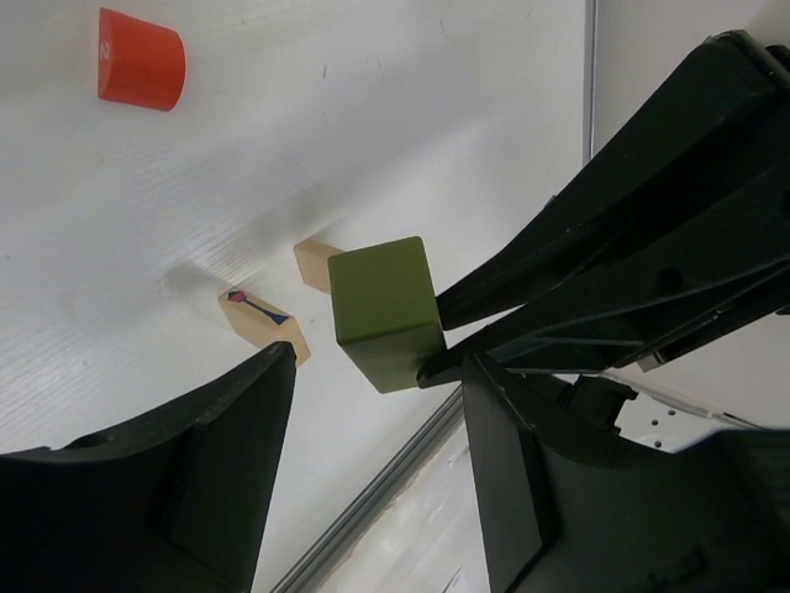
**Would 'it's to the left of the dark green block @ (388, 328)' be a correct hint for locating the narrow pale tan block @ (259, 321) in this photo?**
yes

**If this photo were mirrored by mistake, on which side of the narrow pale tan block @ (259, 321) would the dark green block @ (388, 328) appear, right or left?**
left

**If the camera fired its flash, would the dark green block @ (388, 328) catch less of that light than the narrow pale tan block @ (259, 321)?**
no

